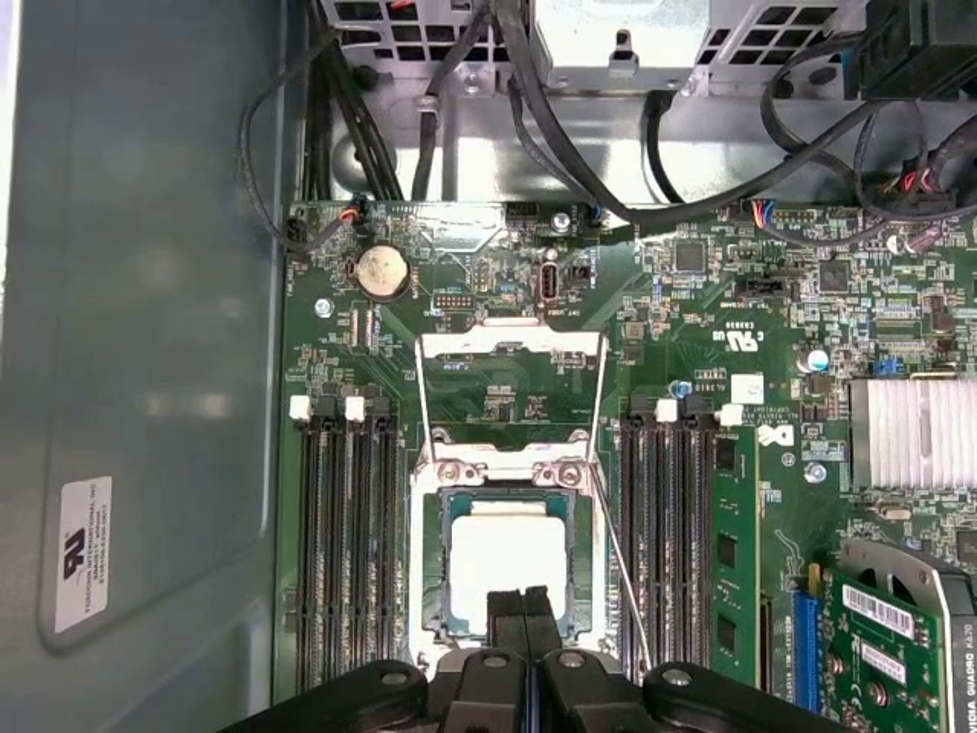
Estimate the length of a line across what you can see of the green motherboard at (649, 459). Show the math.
Actual span ≈ 22.5 cm
Opposite edges: (279, 452), (850, 464)
Apparent span = √((850 − 279)² + (464 − 452)²) = 571 px
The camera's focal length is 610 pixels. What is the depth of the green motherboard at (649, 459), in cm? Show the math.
Depth = focal length × actual span / apparent span = 610 × 22.5 / 571 = 24.0 cm
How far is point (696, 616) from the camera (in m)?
0.23
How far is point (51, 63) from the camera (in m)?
0.12
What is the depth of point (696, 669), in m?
0.11
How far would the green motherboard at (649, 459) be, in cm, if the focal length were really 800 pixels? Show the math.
Depth = focal length × actual span / apparent span = 800 × 22.5 / 571 = 31.5 cm
